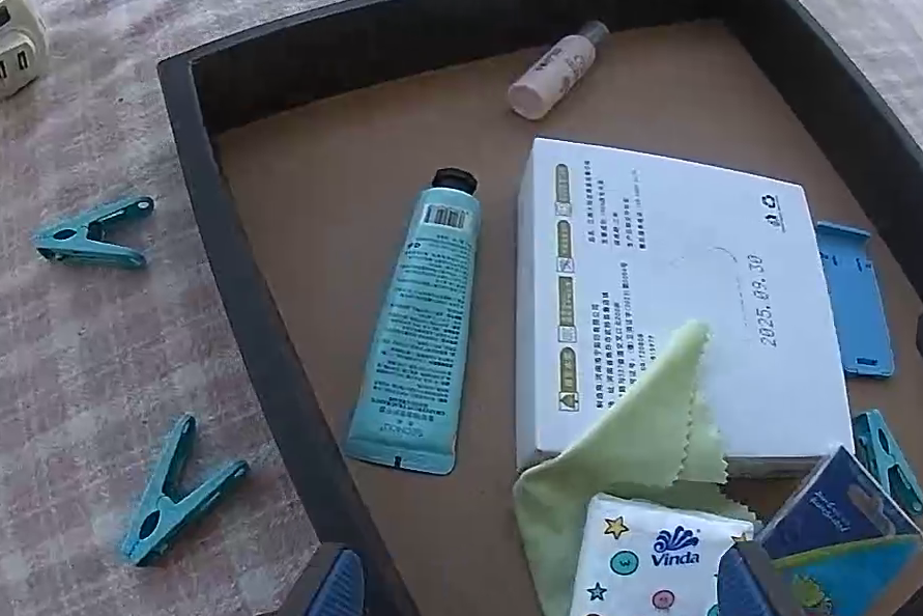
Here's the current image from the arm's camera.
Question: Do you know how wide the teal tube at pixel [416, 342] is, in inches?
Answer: Close to 1.2 in.

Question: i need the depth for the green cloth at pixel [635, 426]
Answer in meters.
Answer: It's about 0.188 m away.

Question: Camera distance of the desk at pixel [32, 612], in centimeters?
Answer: That's 16.0 cm.

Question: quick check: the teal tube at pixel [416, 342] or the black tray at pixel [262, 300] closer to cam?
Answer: The black tray, it seems.

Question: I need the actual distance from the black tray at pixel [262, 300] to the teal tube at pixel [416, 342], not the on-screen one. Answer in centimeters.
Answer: I get 5.7 cm.

